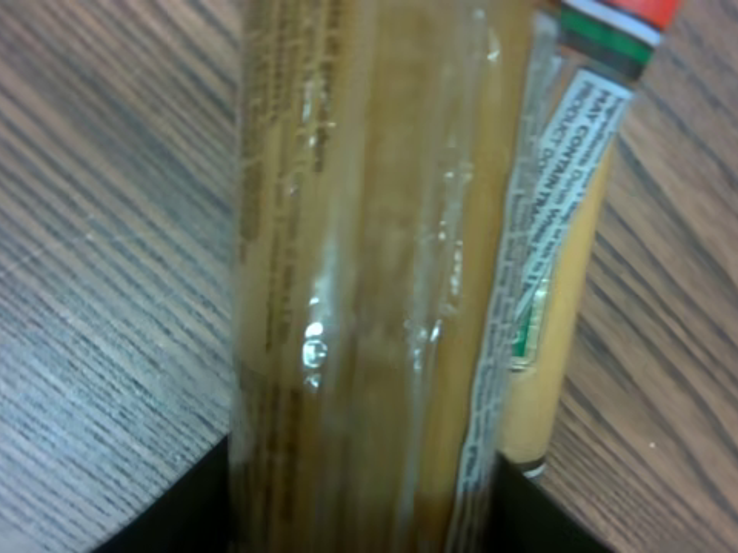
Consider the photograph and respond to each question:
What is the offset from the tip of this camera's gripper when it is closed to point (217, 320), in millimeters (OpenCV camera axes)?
(-31, -25, 12)

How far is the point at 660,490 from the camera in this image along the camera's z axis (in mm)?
122

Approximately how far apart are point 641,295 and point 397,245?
2.81 inches

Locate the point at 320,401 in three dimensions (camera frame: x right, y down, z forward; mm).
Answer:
(-7, 18, 71)

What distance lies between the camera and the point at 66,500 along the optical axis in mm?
113

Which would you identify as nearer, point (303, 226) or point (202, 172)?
point (303, 226)

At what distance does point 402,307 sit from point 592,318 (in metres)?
0.062

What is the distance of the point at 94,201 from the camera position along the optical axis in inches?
3.94

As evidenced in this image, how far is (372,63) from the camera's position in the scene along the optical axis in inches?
2.60

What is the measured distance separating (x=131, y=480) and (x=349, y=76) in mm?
101

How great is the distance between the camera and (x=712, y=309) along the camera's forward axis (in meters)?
0.113

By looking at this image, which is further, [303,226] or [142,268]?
[142,268]

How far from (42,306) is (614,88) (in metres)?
0.126

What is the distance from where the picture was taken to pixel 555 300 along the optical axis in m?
0.109

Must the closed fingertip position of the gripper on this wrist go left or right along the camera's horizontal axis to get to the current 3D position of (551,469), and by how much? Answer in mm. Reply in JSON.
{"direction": "right", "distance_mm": 45}

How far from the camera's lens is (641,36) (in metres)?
0.098

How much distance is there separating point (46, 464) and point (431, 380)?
0.095 metres

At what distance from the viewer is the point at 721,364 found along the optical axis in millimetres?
116

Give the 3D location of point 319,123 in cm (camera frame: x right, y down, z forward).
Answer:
(-0.7, -2.1, 6.8)

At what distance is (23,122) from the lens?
9.6cm

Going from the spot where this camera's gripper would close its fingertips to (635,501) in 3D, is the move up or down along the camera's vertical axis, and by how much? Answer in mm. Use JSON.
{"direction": "down", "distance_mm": 21}

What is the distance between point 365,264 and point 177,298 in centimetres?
5.4

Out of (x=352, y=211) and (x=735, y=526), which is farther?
(x=735, y=526)

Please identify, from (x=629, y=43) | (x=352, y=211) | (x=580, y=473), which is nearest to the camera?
(x=352, y=211)

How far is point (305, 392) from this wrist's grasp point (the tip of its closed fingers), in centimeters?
3.1

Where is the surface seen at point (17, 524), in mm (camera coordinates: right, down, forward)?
(-82, 58, 113)

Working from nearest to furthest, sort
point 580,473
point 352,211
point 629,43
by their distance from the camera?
point 352,211 < point 629,43 < point 580,473
